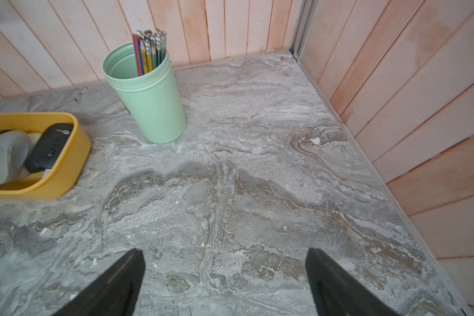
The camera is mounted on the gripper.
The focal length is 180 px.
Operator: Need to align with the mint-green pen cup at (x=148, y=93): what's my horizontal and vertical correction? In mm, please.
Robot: left: 136 and up: 40
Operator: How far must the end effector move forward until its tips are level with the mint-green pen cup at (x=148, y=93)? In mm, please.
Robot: 256
